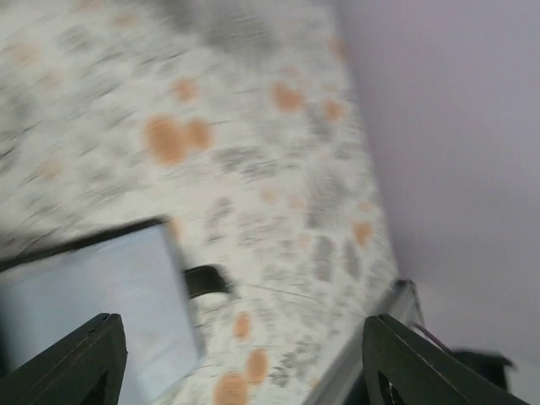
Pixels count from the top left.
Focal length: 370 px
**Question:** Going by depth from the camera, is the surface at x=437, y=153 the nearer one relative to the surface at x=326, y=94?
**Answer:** no

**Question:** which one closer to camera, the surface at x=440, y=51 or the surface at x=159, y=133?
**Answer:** surface at x=159, y=133

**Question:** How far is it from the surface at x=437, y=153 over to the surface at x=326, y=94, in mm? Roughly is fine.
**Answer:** 268

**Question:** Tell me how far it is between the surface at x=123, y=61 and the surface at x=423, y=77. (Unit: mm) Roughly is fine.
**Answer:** 605

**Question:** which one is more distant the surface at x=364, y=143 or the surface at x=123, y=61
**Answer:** surface at x=364, y=143

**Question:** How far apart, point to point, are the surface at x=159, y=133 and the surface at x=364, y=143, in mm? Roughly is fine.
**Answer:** 507

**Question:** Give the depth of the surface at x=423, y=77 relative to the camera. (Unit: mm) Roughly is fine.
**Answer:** 698

